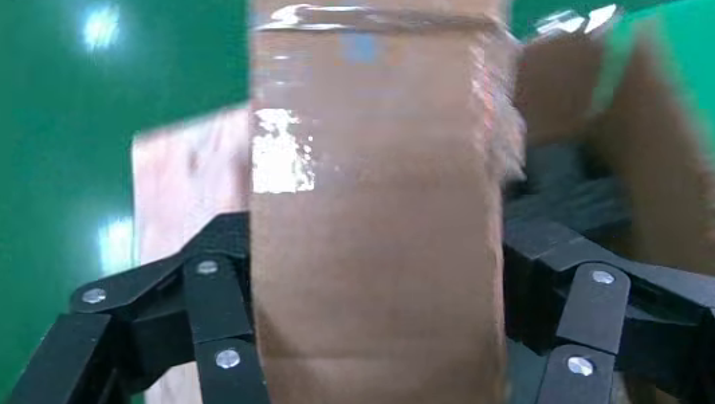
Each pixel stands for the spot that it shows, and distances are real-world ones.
Question: Tell me the distance between the spot at (105, 227) and the spot at (659, 4).
Answer: 607 mm

Question: The spot at (132, 121) — depth?
Answer: 645 mm

Question: Of the two, the spot at (231, 11) and the spot at (659, 4), which is closest to the camera?
Answer: the spot at (659, 4)

Question: Checking: how far is the spot at (10, 352) from my camera right now?
Answer: 615 mm

Question: Find the distance between the spot at (105, 227) and the camera.
Answer: 624 mm

